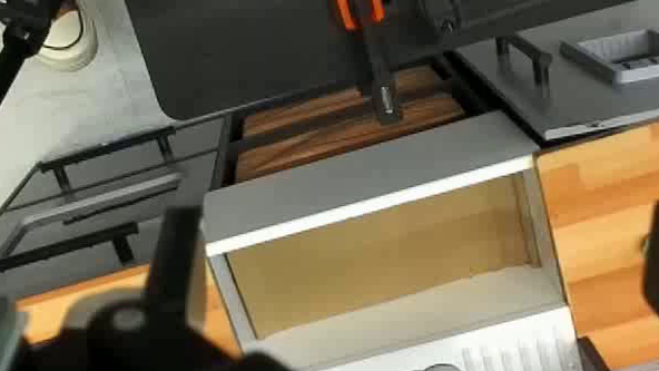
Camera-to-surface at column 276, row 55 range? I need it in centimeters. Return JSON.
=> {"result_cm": 60}
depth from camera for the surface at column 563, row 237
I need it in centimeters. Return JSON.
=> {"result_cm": 82}
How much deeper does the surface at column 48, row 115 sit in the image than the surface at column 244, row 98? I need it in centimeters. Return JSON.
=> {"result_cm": 72}
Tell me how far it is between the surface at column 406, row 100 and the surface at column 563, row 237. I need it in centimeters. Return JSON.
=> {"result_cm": 40}
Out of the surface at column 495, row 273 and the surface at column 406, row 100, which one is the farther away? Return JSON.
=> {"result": "surface at column 406, row 100"}
